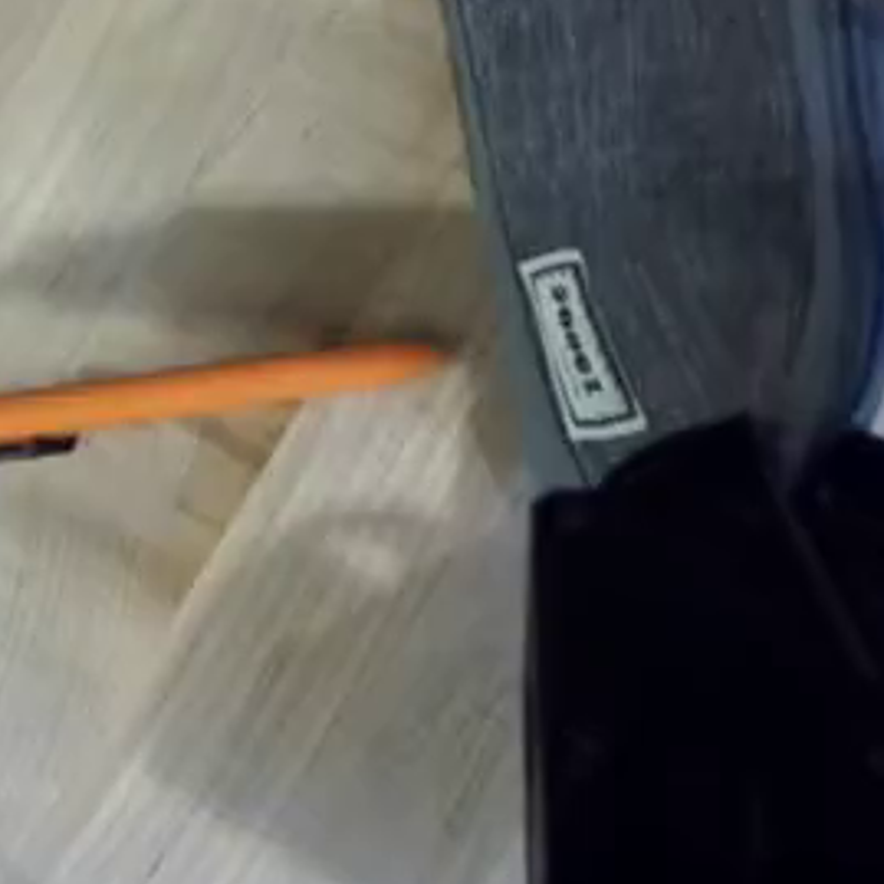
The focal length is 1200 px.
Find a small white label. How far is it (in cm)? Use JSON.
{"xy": [599, 409], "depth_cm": 20.6}
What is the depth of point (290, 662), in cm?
26.8
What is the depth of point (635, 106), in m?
0.20
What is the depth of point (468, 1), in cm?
21.2
